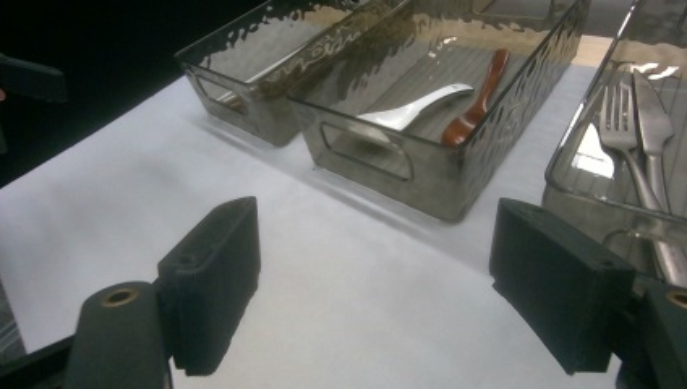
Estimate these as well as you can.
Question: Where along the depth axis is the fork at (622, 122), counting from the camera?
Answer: ~284 mm.

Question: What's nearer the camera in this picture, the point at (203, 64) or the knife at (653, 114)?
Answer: The knife at (653, 114).

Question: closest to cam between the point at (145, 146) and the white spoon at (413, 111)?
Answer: The white spoon at (413, 111).

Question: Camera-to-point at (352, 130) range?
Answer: ~253 mm.

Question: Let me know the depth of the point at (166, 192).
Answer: ~360 mm.

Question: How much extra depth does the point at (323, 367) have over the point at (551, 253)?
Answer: ~138 mm.

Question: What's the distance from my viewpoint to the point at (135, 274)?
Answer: ~294 mm.

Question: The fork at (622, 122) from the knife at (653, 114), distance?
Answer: ~24 mm.

